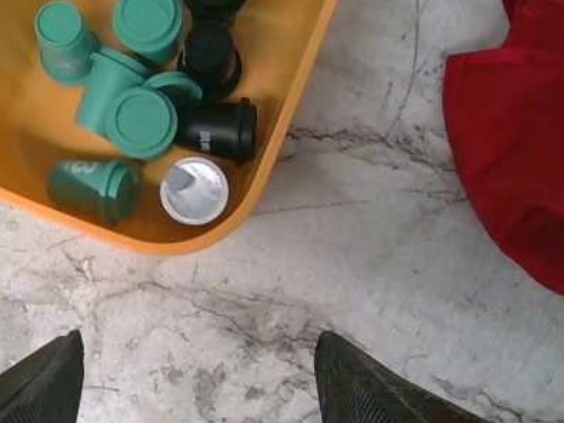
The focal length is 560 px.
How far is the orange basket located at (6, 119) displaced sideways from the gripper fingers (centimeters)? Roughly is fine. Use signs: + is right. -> -11
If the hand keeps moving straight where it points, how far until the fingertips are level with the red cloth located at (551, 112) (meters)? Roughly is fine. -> 0.18
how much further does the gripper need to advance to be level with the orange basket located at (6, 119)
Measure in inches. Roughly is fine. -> 8
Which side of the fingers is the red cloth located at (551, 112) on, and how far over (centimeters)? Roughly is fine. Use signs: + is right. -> +19
